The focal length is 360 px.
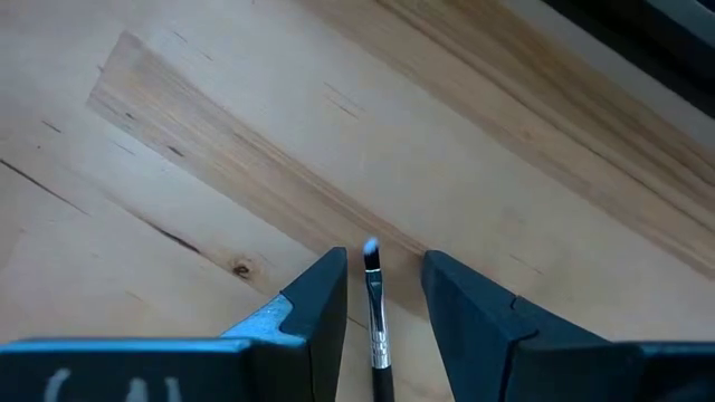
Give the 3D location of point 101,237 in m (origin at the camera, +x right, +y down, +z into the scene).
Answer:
(-0.079, 0.010, 0.109)

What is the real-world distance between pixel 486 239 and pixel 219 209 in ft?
0.257

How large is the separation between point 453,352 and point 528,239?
0.041m

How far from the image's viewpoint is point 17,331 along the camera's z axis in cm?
11.3

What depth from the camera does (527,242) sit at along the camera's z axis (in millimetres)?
104

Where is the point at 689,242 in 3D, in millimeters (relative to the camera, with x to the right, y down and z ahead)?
(94, 11, 102)

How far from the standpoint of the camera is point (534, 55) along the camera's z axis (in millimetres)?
98

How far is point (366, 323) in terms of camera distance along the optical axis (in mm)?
109

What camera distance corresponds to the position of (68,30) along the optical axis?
0.334 ft

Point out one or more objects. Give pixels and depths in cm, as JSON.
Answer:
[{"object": "dark-handled brush", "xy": [375, 318], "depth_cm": 10.7}]

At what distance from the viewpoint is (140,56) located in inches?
4.02

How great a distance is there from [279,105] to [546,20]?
0.251 ft

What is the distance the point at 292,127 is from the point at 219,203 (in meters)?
0.031

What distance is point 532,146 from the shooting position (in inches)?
3.97

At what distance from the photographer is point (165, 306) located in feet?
0.362
